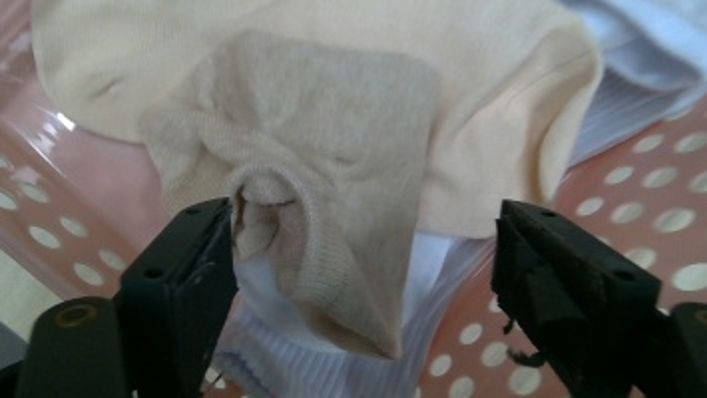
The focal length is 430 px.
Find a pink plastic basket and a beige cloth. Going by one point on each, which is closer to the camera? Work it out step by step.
Pink plastic basket: pixel (52, 188), depth ≈ 14.0 cm
Beige cloth: pixel (289, 132), depth ≈ 11.5 cm
Depths: 11.5 < 14.0
Answer: beige cloth
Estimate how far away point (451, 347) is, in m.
0.15
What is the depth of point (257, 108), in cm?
11.8
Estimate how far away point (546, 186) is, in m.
0.14
